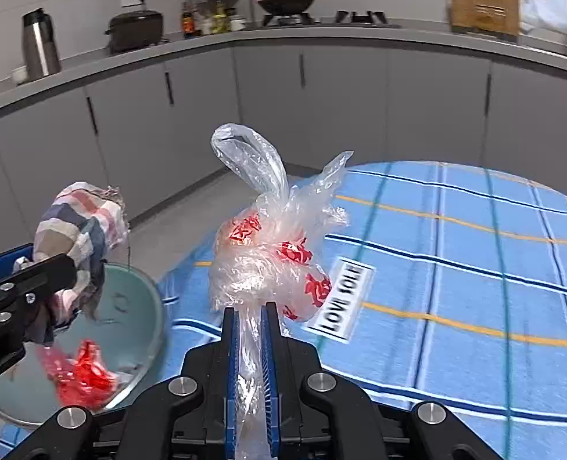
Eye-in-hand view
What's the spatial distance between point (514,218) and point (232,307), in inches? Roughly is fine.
17in
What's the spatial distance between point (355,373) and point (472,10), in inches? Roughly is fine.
71in
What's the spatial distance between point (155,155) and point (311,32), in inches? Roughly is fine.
35in
